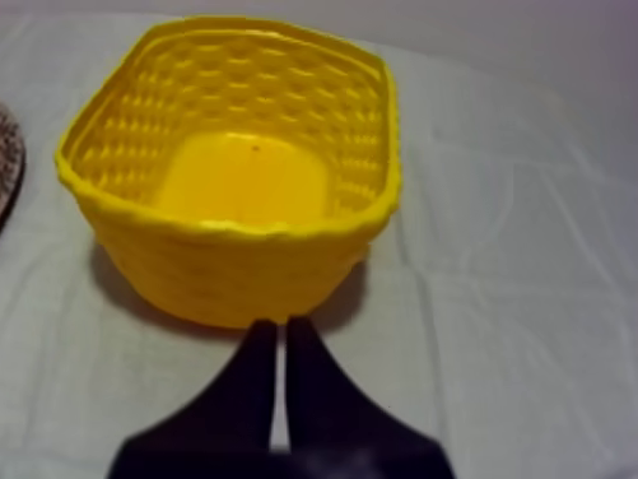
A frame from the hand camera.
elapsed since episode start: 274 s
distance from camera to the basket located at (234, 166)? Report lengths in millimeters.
The distance from the camera to the basket located at (234, 166) is 393 mm.
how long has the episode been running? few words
274 seconds
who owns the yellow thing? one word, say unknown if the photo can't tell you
Unknown
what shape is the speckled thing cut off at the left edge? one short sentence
The part in view has a rounded, curved edge.
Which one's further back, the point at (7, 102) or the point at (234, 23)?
As for the point at (7, 102) and the point at (234, 23), the farther away is the point at (7, 102).
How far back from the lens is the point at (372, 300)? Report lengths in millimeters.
From where the picture was taken, the point at (372, 300) is about 333 mm away.
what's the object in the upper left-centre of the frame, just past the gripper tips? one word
Basket
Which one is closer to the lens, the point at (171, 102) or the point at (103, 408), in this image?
Measured from the camera, the closer of the point at (171, 102) and the point at (103, 408) is the point at (103, 408).
